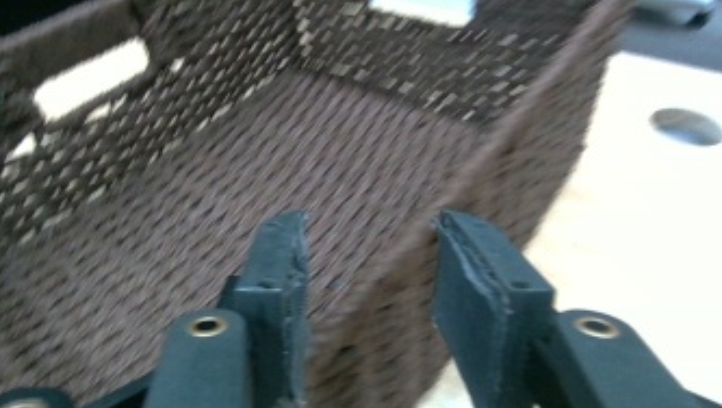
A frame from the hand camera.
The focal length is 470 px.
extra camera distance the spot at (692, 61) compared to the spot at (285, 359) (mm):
1465
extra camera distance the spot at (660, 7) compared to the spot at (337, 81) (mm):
1310
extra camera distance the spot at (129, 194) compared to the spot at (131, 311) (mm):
66
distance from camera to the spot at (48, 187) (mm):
300
